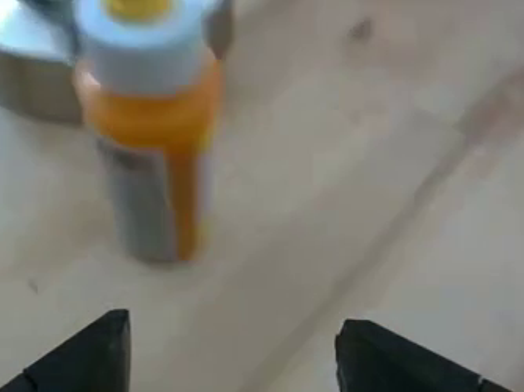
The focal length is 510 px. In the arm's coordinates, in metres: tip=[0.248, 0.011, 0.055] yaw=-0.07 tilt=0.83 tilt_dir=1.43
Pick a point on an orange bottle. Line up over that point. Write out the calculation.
Orange bottle: at (148, 69)
Going straight down, the gripper lands at: (212, 389)
Gap right in the image ≈ -0.021 m
Gap up in the image ≈ 0.049 m
Image right, in the arm's axes = (cos(yaw), sin(yaw)) = (cos(-0.07), sin(-0.07)) = (0.998, -0.070)
Image up, in the arm's axes = (-sin(yaw), cos(yaw)) = (0.070, 0.998)
Move = gap right × image right + gap up × image up = -0.021 × (0.998, -0.070) + 0.049 × (0.070, 0.998) = (-0.018, 0.050) m
Goal = tip + move = (0.248, 0.011) + (-0.018, 0.050) = (0.230, 0.061) m
Distance to move = √((-0.018)² + 0.050²) = 0.053 m
Lined up already (within 0.02 m)? 0.053 ≥ 0.02, so no
